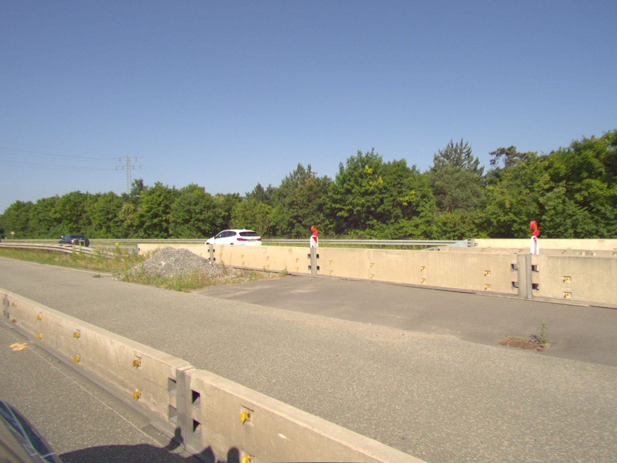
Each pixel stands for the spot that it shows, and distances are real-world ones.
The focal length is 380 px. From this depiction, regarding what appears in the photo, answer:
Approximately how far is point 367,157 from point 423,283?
25.6m

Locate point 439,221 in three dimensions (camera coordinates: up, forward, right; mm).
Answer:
(765, 29924, 10307)

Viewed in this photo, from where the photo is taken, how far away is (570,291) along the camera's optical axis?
6.82 metres

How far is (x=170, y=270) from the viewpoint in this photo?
12.9 meters

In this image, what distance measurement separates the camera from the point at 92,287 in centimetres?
1144

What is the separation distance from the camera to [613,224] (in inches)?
906

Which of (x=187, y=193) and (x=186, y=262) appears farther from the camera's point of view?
(x=187, y=193)

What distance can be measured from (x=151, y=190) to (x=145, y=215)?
4682 millimetres

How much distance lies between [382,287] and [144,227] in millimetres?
53634

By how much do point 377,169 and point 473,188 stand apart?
9935 millimetres

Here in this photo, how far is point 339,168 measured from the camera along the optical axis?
3410 centimetres

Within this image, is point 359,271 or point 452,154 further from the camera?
point 452,154

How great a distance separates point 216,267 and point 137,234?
5151 cm

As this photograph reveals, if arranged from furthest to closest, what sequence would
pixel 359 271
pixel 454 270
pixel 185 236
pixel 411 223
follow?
pixel 185 236 → pixel 411 223 → pixel 359 271 → pixel 454 270

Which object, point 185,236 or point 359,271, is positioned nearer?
point 359,271

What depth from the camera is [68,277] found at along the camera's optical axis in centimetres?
1463

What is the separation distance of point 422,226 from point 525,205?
7.54m

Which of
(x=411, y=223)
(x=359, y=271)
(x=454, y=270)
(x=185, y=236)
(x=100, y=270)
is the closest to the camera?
(x=454, y=270)

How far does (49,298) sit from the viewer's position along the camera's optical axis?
9536 mm

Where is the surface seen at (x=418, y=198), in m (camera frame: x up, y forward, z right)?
(2.55, 30.48, 8.83)

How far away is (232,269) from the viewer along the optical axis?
14293mm

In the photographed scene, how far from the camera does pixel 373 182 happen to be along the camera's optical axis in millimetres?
32538

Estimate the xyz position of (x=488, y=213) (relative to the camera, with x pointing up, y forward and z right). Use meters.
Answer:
(1.41, 30.32, 14.46)
